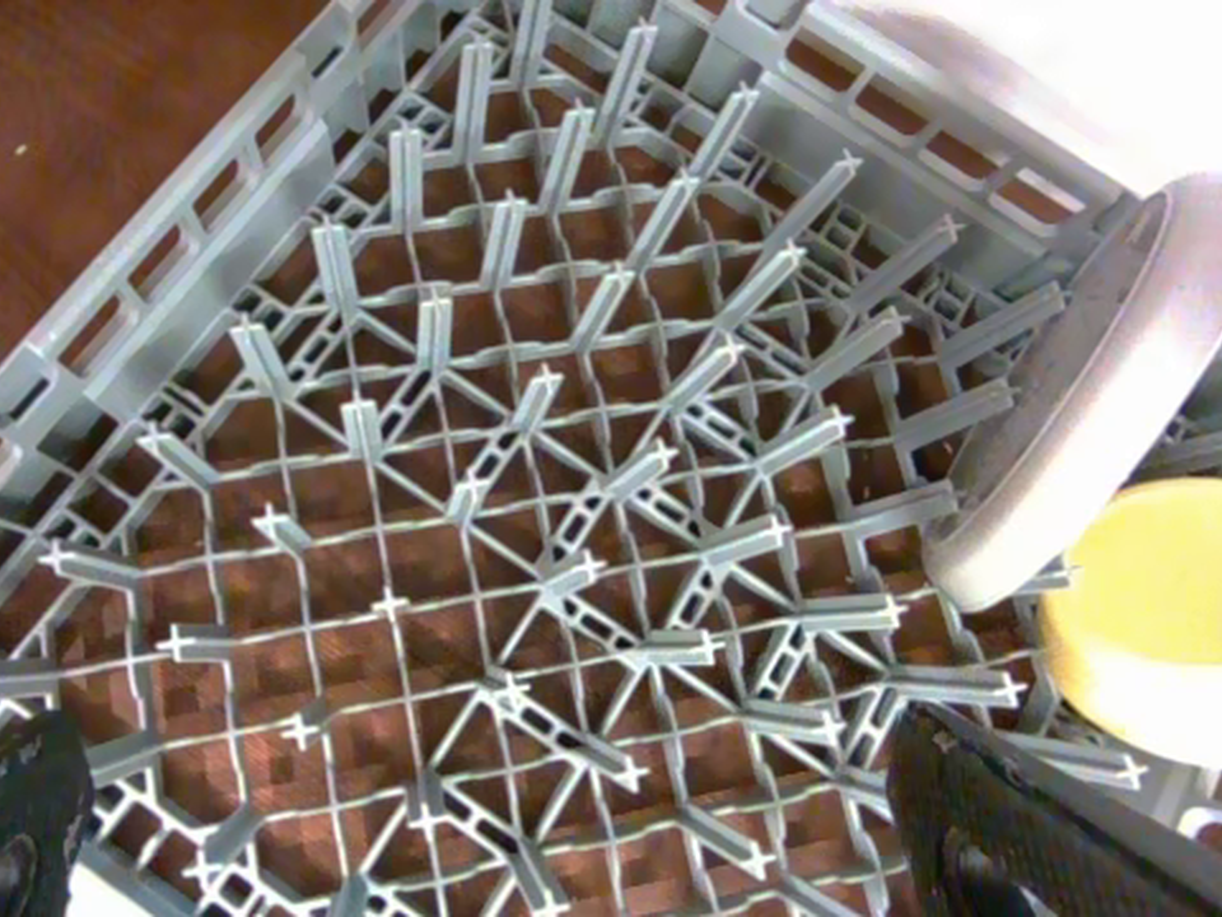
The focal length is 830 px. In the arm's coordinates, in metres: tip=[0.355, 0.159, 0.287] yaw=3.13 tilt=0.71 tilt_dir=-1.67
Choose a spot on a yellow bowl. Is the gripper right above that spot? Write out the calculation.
Yellow bowl: at (1174, 627)
Going straight down, the gripper lands at: (439, 694)
Offset right in the image ≈ 0.282 m
Offset up in the image ≈ 0.029 m
Image right, in the arm's axes = (cos(yaw), sin(yaw)) = (cos(3.13), sin(3.13)) = (-1.000, 0.012)
Image up, in the arm's axes = (-sin(yaw), cos(yaw)) = (-0.012, -1.000)
Move = offset right * image right + offset up * image up = 0.282 * (-1.000, 0.012) + 0.029 * (-0.012, -1.000) = (-0.282, -0.026) m
New position = tip + move = (0.355, 0.159) + (-0.282, -0.026) = (0.073, 0.133) m
Distance to move = sqrt((-0.282)^2 + (-0.026)^2) = 0.283 m
Lined up (within 0.02 m)? 0.283 >= 0.02, so no
